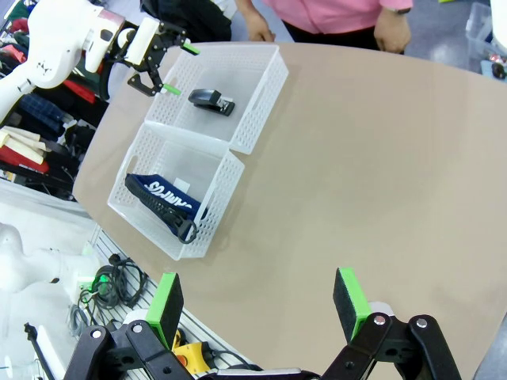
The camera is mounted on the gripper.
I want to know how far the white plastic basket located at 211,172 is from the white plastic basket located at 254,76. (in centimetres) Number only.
23.1
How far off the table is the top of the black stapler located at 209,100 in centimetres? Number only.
5.1
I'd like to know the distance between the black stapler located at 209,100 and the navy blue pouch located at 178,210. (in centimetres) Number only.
24.4
